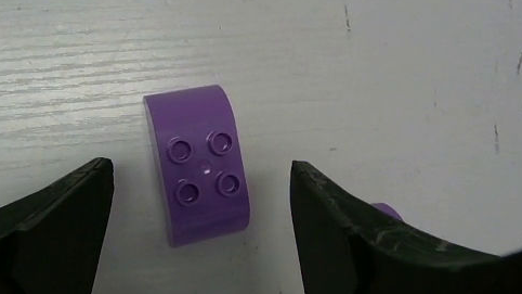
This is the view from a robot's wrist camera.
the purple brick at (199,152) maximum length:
60 mm
